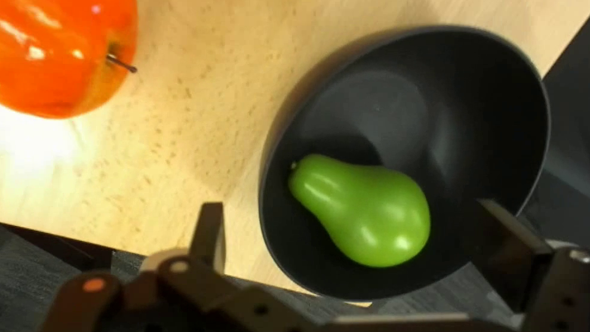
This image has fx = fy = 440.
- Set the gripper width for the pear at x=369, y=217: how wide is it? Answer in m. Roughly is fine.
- Around 0.08 meters, I'd say.
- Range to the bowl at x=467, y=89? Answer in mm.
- 268 millimeters.
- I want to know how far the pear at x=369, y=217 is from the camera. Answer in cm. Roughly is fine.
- Roughly 26 centimeters.
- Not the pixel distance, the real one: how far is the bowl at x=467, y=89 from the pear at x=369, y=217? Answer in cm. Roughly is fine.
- roughly 10 centimeters
